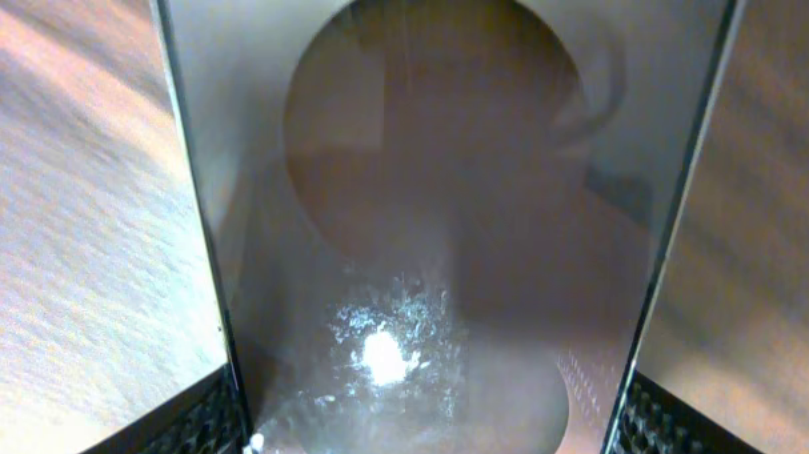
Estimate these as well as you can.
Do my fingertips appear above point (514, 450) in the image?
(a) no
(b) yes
b

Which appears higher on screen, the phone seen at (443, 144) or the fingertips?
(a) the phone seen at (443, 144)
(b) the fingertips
a

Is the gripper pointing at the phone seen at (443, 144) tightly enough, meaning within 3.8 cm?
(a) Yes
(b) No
b

